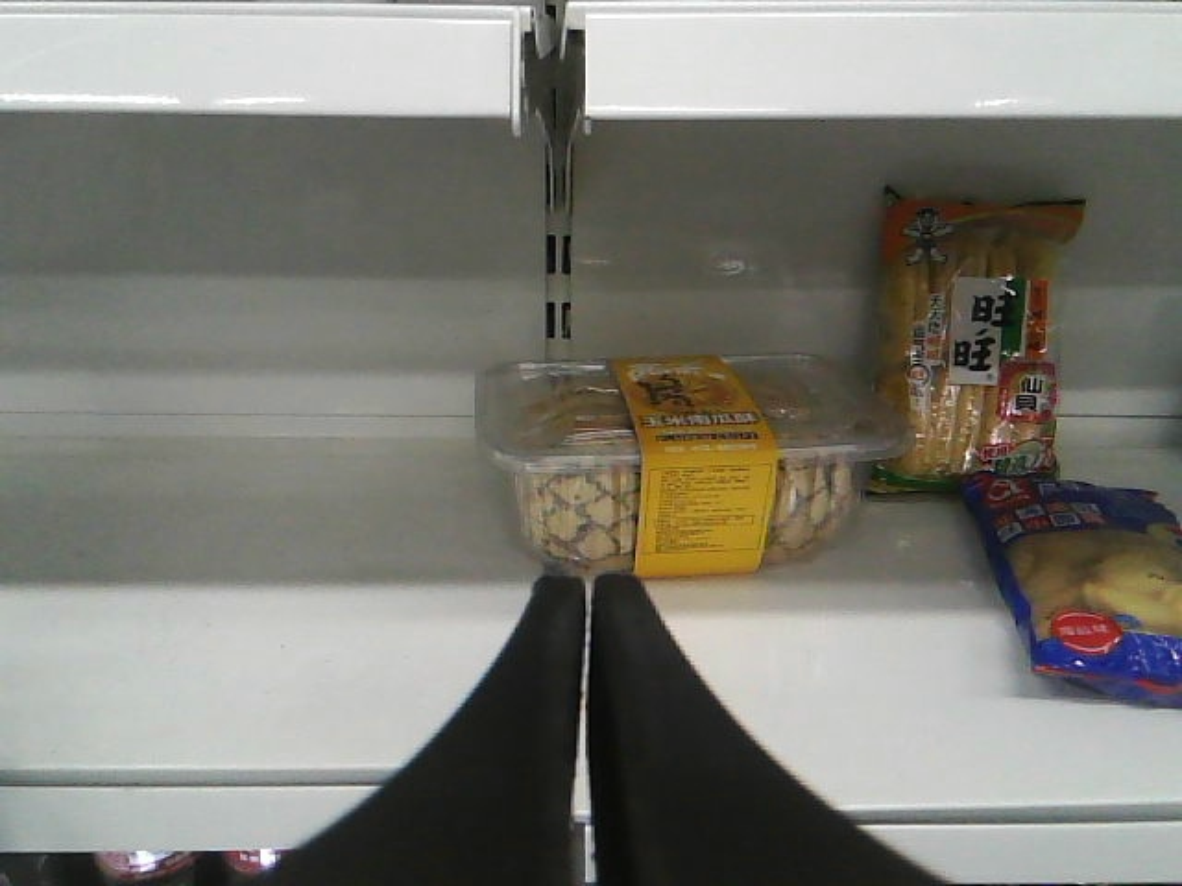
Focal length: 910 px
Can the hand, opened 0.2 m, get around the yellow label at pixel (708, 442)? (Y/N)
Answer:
Y.
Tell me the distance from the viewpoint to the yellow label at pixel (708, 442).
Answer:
Roughly 47.8 cm from the viewpoint.
